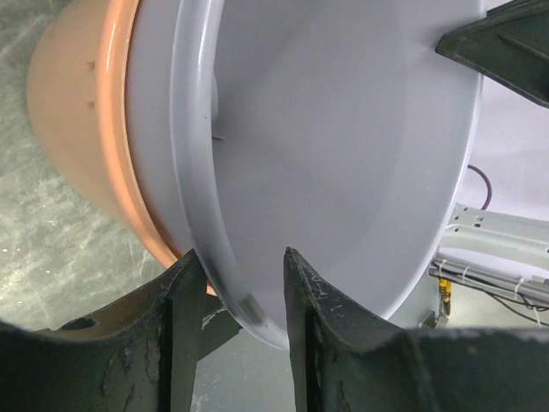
- Let me know the depth of the surface at <324, 178>.
A: 8.4 centimeters
B: 15.5 centimeters
C: 52.3 centimeters
D: 28.4 centimeters
- D: 28.4 centimeters
- Figure out whether the surface at <25, 97> or the surface at <124, 344> is nearer the camera.
A: the surface at <124, 344>
B: the surface at <25, 97>
- A: the surface at <124, 344>
- For this image, determine the depth of the surface at <404, 196>.
A: 41.7 centimeters
B: 28.2 centimeters
- B: 28.2 centimeters
- Judging from the image, how far is the surface at <124, 344> from the surface at <25, 97>?
A: 170.0 centimeters
B: 78.5 centimeters
C: 36.2 centimeters
D: 368.2 centimeters
- C: 36.2 centimeters
- Is distance camera to the surface at <16, 58> smaller than 17 centimeters?
A: Yes
B: No
- B: No
- From where the camera sits, does the surface at <87, 334> lie nearer than the surface at <431, 123>?
A: No
B: Yes
- B: Yes
- Could you tell me how far apart the surface at <431, 123> and the surface at <324, 178> really are?
A: 8.8 centimeters
B: 5.6 centimeters
C: 13.6 centimeters
- A: 8.8 centimeters
